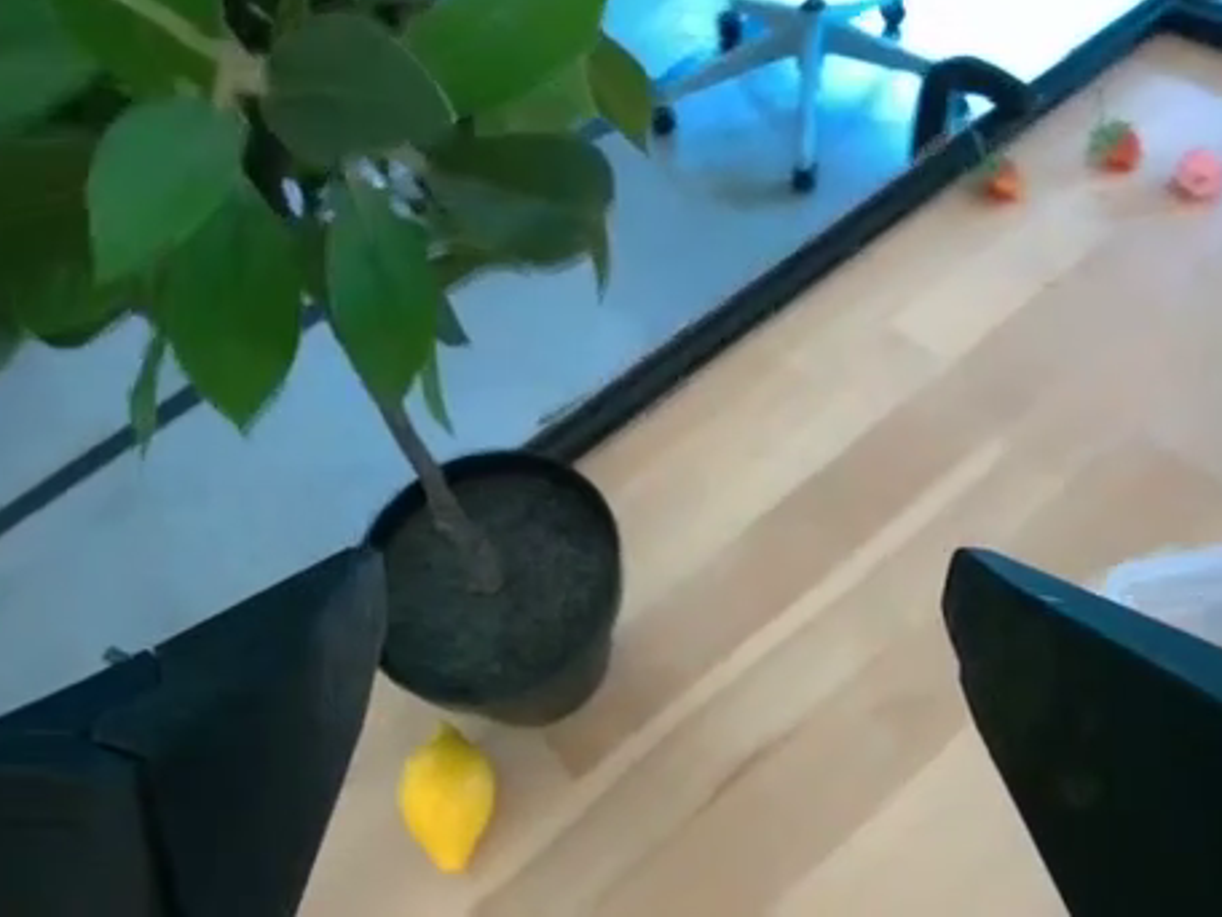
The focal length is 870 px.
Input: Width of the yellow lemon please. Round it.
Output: about 0.05 metres
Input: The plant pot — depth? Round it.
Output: about 0.39 metres
